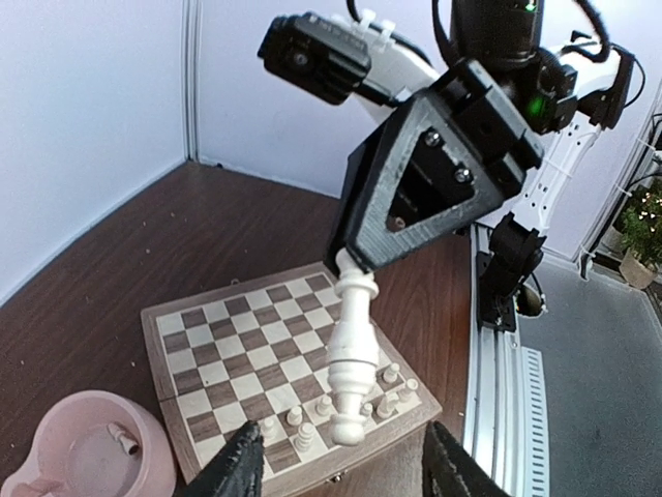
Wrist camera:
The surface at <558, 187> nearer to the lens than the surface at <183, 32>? Yes
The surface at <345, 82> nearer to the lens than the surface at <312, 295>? Yes
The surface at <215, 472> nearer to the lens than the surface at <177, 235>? Yes
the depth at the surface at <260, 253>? Approximately 0.572 m
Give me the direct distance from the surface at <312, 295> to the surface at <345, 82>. Approximately 0.359 m
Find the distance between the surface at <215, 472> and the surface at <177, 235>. Approximately 0.581 m
